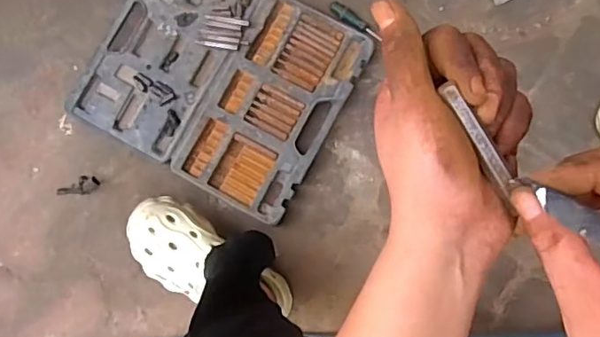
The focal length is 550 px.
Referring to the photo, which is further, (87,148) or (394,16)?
(87,148)

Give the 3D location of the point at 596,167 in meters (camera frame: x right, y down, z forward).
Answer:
(0.127, -0.001, 0.242)

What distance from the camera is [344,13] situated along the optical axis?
87.7 centimetres

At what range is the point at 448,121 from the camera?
258 mm

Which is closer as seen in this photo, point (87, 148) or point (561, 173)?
point (561, 173)

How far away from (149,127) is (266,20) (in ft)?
0.831

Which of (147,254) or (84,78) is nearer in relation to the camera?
(147,254)

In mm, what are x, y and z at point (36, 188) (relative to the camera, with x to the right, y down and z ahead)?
(-430, 32, 874)

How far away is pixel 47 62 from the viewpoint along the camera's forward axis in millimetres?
907

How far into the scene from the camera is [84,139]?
88.6 cm

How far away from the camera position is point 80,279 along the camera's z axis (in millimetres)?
858

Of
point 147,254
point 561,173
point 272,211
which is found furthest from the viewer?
point 272,211

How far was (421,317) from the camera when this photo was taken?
26.9cm

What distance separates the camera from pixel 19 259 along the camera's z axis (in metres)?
0.868

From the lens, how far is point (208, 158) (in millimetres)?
855

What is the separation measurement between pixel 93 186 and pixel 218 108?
0.239m

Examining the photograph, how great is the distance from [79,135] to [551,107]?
751 mm

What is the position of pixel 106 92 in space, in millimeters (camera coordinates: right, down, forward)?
(-313, -123, 866)

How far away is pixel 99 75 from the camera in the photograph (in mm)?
871

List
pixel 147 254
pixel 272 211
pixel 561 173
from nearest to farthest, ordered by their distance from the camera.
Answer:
pixel 561 173 < pixel 147 254 < pixel 272 211

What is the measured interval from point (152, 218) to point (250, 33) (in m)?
0.332

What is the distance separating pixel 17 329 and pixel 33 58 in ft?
1.463

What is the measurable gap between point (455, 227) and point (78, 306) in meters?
0.756
